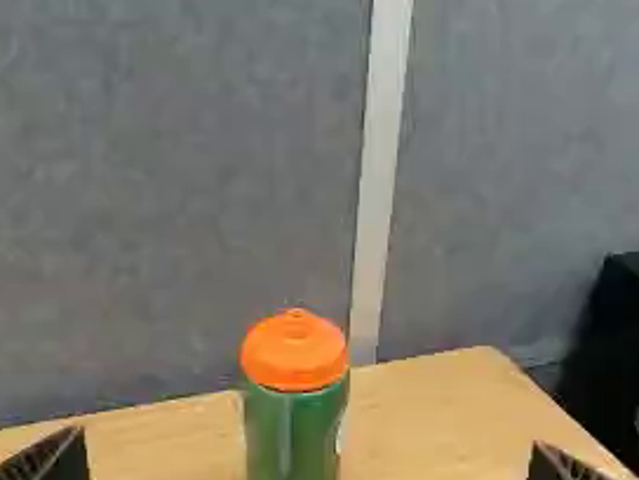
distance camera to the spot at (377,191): 62.1 cm
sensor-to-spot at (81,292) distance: 54.7 cm
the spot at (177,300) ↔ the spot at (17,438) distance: 21.0 cm
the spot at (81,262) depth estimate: 53.6 cm
